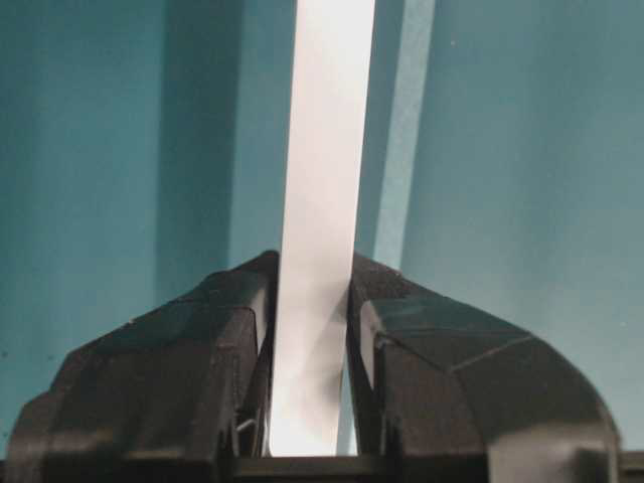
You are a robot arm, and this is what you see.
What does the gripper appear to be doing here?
Gripping a long pale strip
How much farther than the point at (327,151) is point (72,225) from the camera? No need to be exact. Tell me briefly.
6 in.
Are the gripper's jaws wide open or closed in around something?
Closed in around something
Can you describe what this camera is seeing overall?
Two dark gripper jaws reach in from the bottom of the view, with a long, pale, straight strip between them. Behind it is a plain teal surface with a darker vertical band on the left and a lighter stripe on the right.
